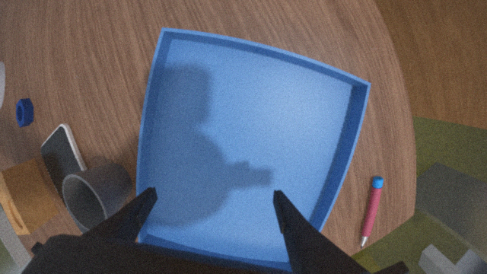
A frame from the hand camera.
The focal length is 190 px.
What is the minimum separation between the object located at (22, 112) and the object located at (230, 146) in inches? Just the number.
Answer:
7.6
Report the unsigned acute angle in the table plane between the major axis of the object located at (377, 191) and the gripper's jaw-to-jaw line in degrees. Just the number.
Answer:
85
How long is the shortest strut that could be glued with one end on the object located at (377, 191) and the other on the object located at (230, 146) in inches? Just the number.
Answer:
1.8
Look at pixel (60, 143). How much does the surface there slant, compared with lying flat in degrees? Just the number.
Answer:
0
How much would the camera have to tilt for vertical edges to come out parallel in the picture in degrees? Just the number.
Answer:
79
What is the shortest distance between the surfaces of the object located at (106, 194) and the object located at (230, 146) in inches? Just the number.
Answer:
0.5
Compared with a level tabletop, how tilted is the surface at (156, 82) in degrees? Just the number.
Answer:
90
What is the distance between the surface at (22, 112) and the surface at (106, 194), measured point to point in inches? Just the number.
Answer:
7.4
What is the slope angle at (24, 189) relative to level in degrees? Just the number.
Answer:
90
